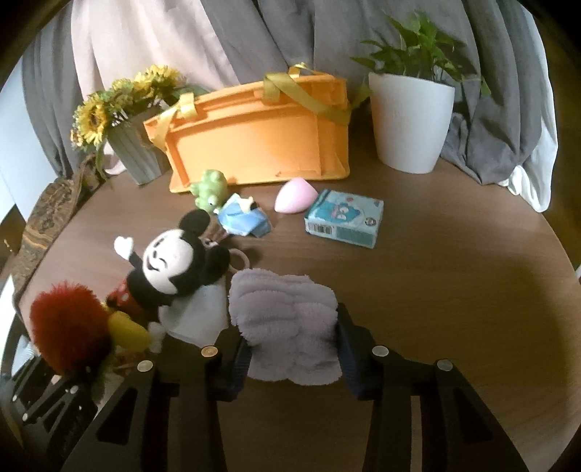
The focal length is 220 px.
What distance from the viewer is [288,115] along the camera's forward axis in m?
0.229

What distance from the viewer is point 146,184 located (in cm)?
40.7

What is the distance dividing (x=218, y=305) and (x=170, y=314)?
4.2 centimetres

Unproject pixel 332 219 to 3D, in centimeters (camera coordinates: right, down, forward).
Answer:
(3.6, -2.8, 20.1)

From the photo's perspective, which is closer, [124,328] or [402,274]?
[124,328]

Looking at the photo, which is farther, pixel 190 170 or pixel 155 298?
pixel 190 170

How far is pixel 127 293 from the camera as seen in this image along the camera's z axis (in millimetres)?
150

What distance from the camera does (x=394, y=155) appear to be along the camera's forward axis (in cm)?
29.2

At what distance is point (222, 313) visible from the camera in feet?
0.528

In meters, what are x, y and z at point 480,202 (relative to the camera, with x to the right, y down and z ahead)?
(0.276, -0.069, 0.237)

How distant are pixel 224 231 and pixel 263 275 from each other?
14.6 centimetres

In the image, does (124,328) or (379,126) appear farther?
(379,126)

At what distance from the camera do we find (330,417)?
0.366ft

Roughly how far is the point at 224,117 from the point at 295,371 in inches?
10.60

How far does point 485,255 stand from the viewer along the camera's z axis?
0.177 meters

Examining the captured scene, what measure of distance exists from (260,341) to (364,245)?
145mm

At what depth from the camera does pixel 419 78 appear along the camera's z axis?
0.183 meters

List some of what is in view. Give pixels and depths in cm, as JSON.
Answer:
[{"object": "mouse plush", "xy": [170, 264], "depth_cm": 15.7}, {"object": "lilac scrunchie", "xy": [286, 326], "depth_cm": 8.9}]
